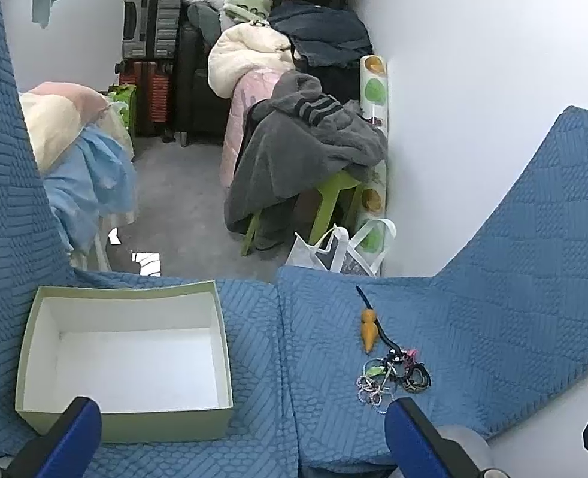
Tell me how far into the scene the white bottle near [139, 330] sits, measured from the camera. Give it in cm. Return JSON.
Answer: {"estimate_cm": null}
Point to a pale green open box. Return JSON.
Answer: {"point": [127, 359]}
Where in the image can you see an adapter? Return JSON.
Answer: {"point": null}
